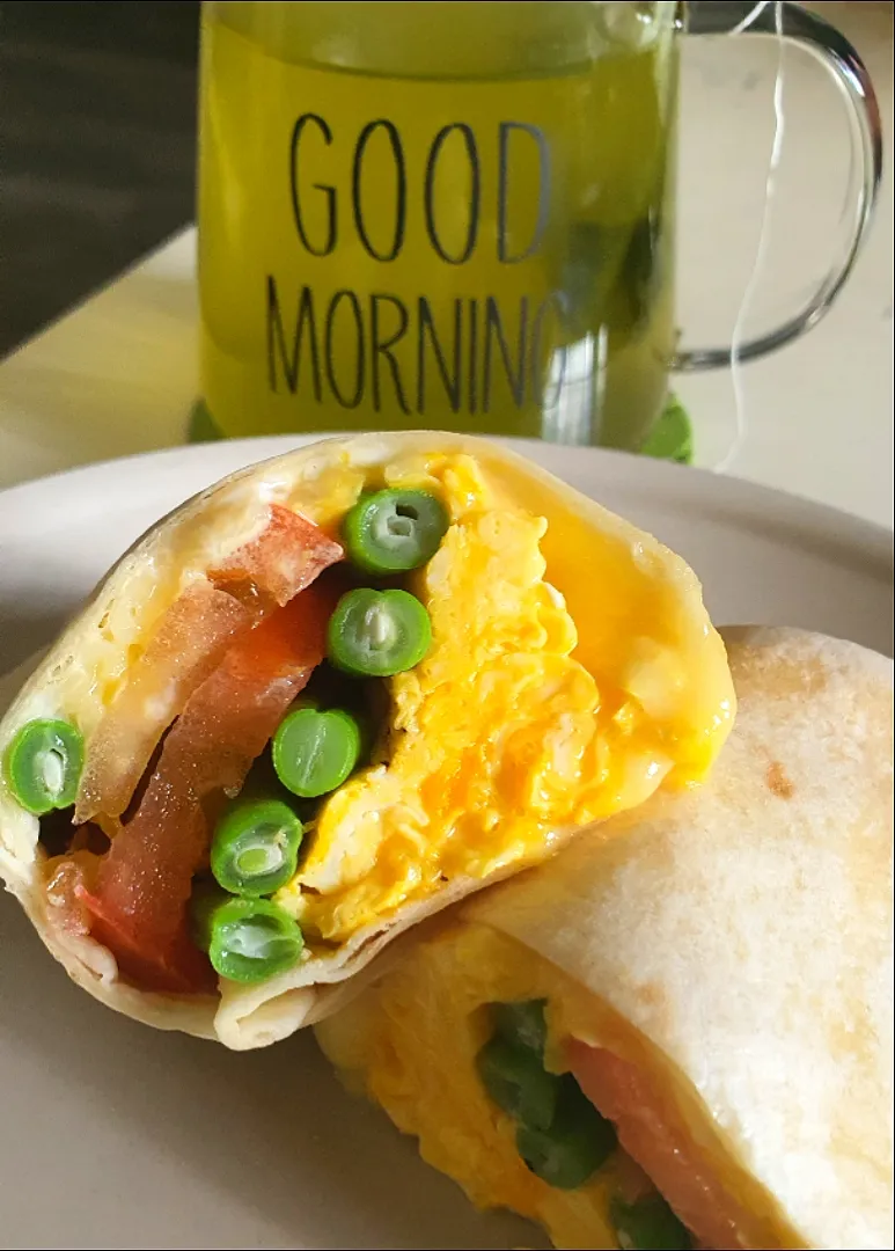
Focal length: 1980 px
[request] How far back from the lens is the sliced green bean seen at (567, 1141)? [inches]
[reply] Looks like 8.7 inches.
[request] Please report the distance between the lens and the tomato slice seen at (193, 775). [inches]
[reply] It's 7.9 inches away.
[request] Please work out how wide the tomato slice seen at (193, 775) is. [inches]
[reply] Something like 0.3 inches.
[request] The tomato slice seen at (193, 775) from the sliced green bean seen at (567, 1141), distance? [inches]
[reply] Straight line: 2.4 inches.
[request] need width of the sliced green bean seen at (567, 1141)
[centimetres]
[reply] 1.0 centimetres wide.
